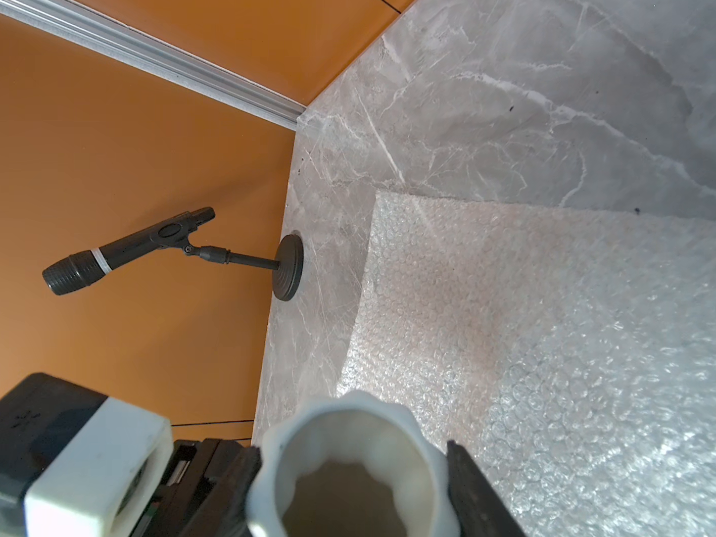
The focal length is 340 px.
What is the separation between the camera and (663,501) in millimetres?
162

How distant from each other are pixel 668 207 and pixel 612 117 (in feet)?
0.208

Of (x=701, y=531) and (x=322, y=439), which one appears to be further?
(x=701, y=531)

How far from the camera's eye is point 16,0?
0.526 metres

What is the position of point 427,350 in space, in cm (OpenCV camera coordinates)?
(6.3, 6.9, 30.8)

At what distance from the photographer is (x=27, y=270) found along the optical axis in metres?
0.542

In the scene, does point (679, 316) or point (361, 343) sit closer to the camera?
point (679, 316)

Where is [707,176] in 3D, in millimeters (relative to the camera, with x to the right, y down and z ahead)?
(171, -42, 168)

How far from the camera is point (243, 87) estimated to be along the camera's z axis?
68.2 centimetres

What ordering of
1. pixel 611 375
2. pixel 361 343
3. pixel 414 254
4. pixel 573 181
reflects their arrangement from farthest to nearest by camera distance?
pixel 361 343
pixel 414 254
pixel 573 181
pixel 611 375

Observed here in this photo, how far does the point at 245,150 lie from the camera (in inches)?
28.23

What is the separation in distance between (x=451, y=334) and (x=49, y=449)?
254 mm

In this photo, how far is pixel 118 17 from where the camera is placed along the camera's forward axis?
0.562 metres

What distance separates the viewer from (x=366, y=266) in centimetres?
41.5

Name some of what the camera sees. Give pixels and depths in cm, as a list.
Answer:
- bubble wrap (615, 369): 18.6 cm

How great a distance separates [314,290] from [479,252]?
12.01 inches

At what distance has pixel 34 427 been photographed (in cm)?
9.6

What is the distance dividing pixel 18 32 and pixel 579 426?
0.877m
